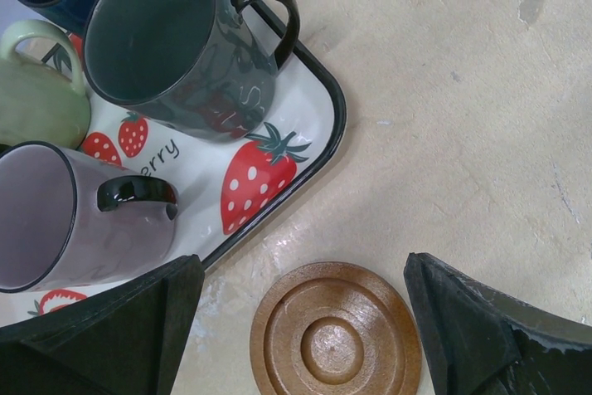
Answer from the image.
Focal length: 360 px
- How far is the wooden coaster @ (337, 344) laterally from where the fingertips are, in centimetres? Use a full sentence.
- Seen from the wrist camera, the wooden coaster @ (337, 344) is offset from the fingertips by 1.6 centimetres to the right.
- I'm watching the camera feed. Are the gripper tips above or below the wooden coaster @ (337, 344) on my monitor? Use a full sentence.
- The gripper tips appear above the wooden coaster @ (337, 344) in the picture.
